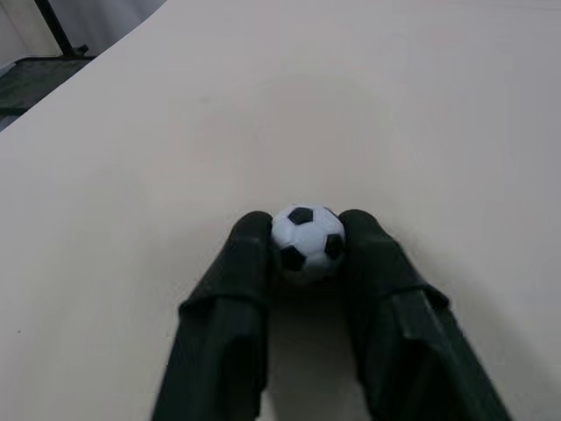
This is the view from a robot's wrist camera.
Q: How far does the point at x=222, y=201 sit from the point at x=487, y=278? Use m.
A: Approx. 0.076 m
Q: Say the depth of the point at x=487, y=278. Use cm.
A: Approx. 8.6 cm
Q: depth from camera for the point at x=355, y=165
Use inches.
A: Approx. 4.5 in
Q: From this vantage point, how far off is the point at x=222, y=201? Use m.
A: Approx. 0.107 m
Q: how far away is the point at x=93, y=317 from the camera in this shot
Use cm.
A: Approx. 8.8 cm
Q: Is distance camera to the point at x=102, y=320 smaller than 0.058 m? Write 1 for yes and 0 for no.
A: 0
